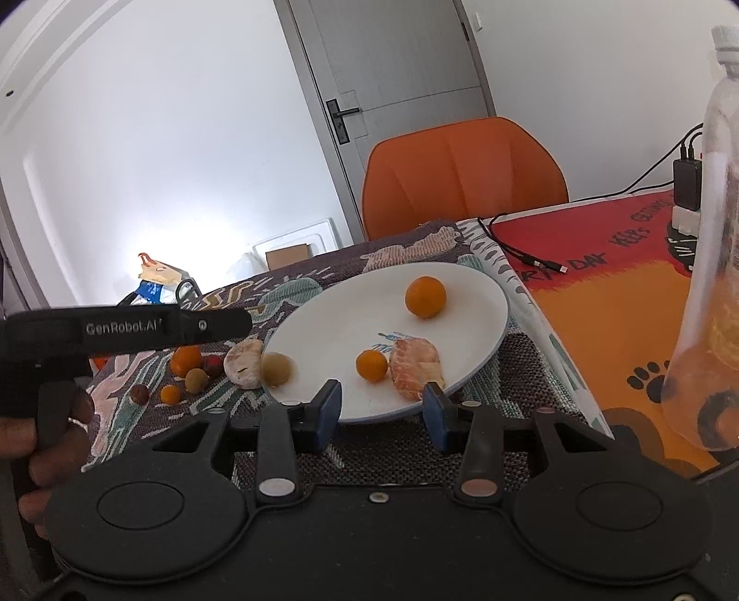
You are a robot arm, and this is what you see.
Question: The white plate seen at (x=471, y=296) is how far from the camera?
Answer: 0.290 m

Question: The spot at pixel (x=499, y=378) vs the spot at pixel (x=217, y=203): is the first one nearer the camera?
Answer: yes

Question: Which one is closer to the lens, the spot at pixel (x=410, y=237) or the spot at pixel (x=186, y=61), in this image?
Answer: the spot at pixel (x=410, y=237)

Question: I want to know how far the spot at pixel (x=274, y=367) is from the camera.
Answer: 0.264 m

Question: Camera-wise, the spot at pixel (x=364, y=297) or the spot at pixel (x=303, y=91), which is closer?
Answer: the spot at pixel (x=364, y=297)

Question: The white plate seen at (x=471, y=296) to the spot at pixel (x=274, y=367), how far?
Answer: 0.176 m

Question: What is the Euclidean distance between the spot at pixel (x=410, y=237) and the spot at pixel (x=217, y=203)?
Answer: 1.539 m

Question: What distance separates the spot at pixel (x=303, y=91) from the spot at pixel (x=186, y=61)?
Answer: 0.735 m

